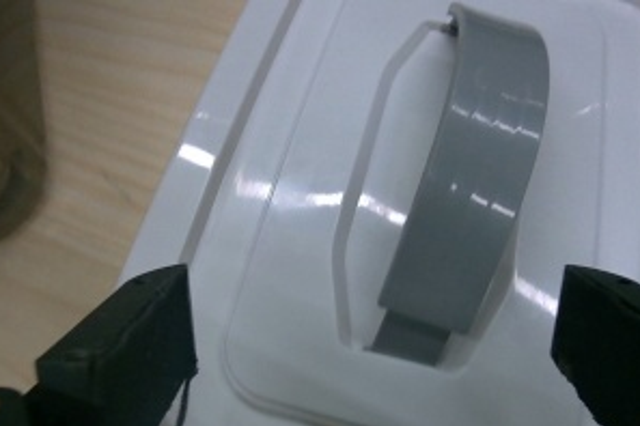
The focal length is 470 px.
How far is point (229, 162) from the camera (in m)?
0.166
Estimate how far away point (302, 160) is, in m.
0.165
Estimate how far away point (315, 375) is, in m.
0.132
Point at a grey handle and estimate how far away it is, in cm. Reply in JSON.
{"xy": [475, 194], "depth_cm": 11.2}
